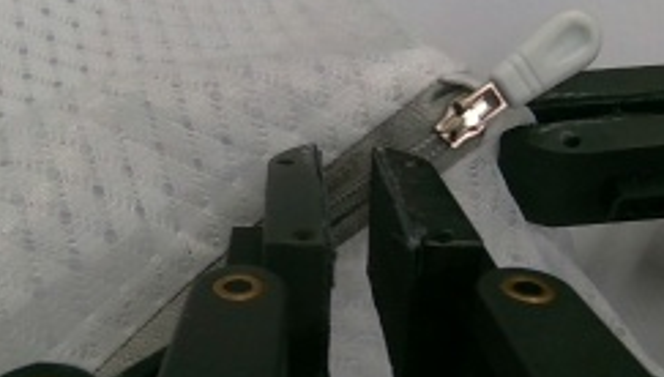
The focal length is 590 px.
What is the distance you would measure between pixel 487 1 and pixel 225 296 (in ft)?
0.682

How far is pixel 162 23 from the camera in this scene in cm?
16.5

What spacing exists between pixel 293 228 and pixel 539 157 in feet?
0.214

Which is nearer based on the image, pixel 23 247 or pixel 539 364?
pixel 539 364

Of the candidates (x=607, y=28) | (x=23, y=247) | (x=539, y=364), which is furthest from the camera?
(x=607, y=28)

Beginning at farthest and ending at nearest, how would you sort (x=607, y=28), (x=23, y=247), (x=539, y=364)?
(x=607, y=28)
(x=23, y=247)
(x=539, y=364)

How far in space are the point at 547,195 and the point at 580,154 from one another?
12 millimetres

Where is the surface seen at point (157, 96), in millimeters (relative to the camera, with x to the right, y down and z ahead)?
(-45, -23, 148)

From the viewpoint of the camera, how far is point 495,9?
242mm

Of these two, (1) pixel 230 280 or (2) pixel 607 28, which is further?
(2) pixel 607 28

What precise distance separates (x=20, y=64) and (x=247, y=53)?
0.198 ft

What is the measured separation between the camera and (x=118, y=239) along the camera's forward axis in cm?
11.3

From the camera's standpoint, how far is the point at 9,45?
141mm

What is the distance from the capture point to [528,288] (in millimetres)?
74

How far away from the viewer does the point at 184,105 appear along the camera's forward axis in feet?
0.477

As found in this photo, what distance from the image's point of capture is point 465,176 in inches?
6.82

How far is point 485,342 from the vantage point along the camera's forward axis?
0.069 m

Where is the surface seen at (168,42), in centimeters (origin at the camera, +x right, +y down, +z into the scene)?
(-4.6, -4.1, 16.2)

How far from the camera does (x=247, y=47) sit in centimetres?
17.0

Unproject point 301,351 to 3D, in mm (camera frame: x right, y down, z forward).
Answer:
(-4, 21, 76)

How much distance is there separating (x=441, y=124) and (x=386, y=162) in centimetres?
4.4

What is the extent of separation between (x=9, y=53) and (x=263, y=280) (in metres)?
0.108

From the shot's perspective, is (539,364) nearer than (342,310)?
Yes
